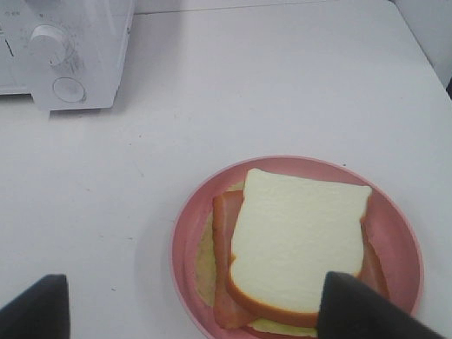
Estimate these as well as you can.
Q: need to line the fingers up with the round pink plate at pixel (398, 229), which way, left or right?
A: Right.
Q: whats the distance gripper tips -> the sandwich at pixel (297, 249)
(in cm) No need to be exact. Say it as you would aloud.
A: Twenty-four centimetres.
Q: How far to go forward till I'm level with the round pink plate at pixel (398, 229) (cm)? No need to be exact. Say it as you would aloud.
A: Twenty-four centimetres.
